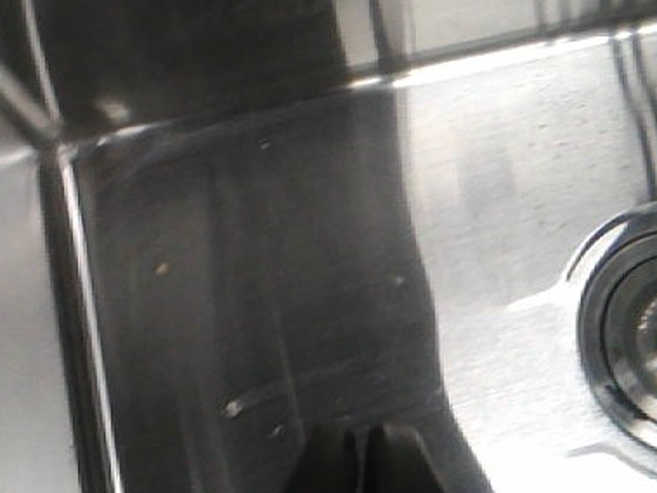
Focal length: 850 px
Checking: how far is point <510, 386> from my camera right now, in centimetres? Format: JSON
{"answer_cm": 40.0}
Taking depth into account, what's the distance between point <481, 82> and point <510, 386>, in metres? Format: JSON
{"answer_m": 0.149}
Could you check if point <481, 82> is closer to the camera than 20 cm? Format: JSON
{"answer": false}
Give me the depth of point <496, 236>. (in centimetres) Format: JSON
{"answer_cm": 41.2}
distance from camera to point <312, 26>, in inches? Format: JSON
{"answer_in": 13.7}
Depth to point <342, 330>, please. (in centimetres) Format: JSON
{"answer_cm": 39.6}
